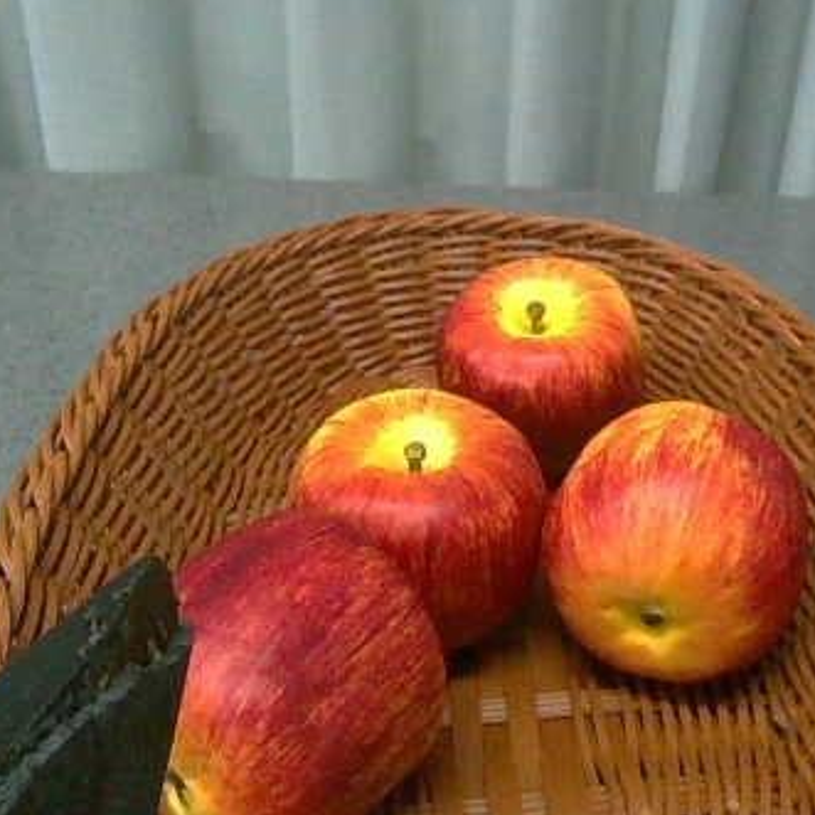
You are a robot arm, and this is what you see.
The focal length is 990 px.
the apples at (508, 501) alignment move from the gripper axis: left 0.2 centimeters, down 8.6 centimeters
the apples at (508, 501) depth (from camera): 25.0 centimeters
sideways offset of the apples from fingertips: left 0.2 centimeters
